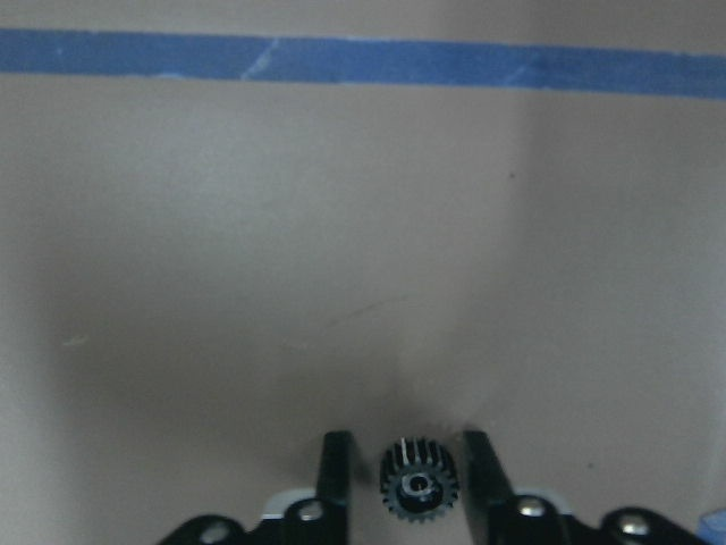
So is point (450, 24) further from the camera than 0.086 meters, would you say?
Yes.
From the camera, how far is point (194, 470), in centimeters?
The camera is 15 centimeters from point (194, 470).
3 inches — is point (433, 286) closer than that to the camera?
No.
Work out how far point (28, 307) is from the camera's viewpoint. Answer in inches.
It's about 6 inches away.
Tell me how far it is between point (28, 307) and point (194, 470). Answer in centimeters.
Somewhere around 6 centimeters.
